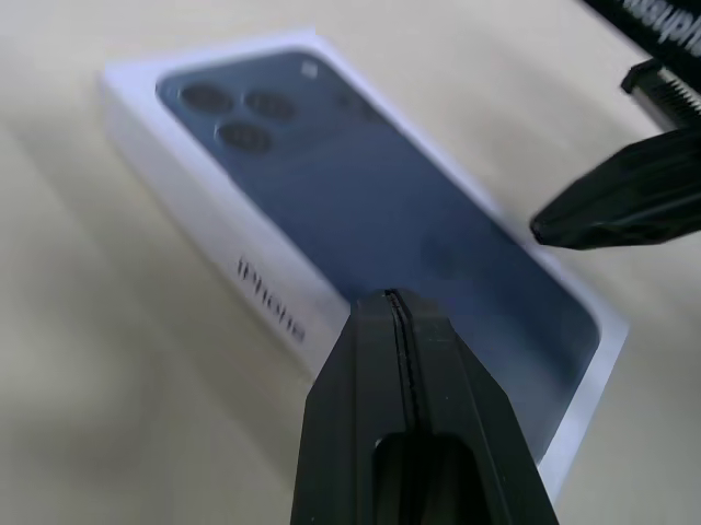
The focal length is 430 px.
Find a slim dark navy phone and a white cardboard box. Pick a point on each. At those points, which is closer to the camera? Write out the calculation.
Slim dark navy phone: pixel (276, 95), depth ≈ 14.3 cm
White cardboard box: pixel (280, 283), depth ≈ 11.3 cm
Depths: 11.3 < 14.3
Closer: white cardboard box
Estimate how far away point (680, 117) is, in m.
0.164
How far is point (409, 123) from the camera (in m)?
0.161
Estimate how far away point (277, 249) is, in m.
0.115
